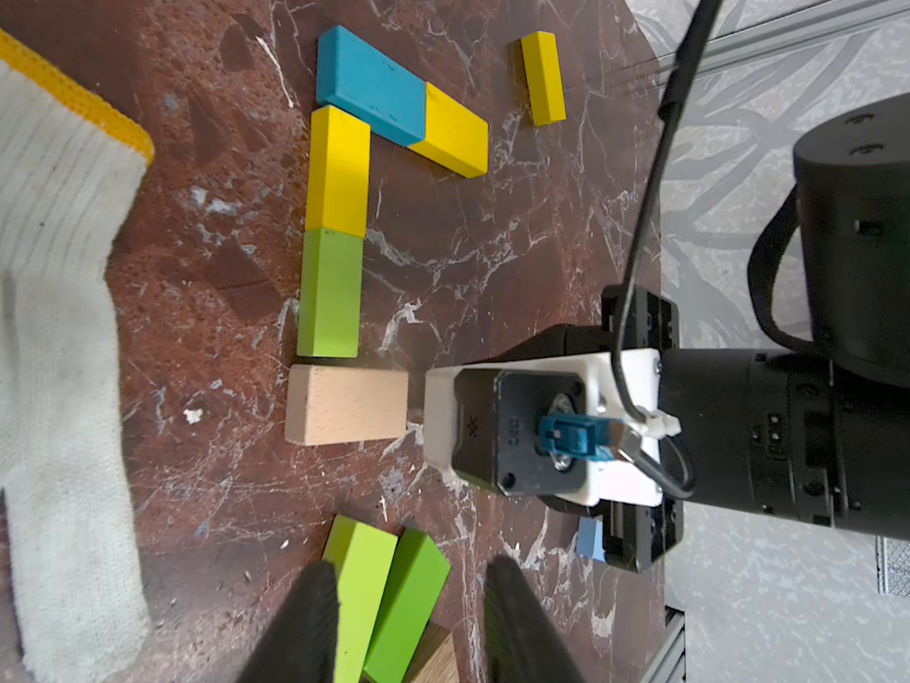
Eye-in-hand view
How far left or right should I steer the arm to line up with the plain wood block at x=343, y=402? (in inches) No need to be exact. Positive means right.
-1
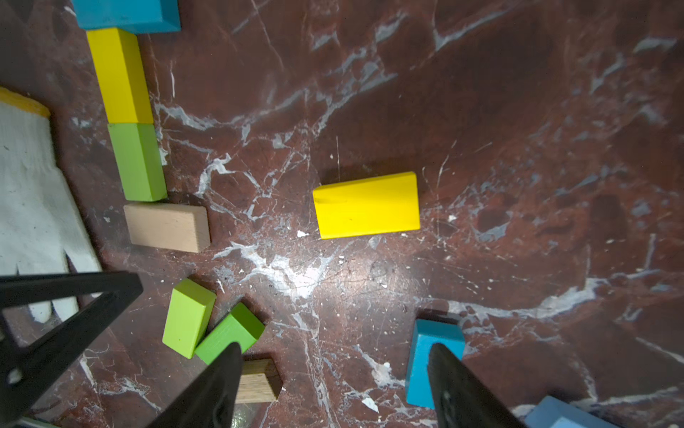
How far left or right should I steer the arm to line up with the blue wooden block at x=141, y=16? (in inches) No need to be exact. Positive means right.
-4
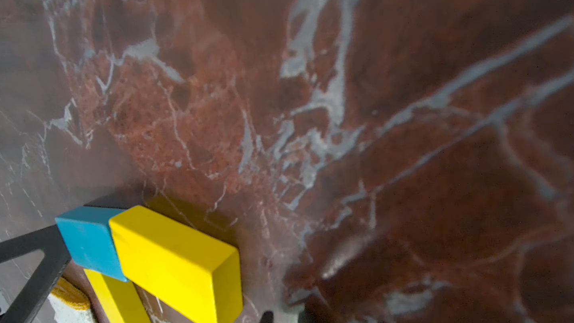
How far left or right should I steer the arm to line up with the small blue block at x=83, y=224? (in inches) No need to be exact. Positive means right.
-4
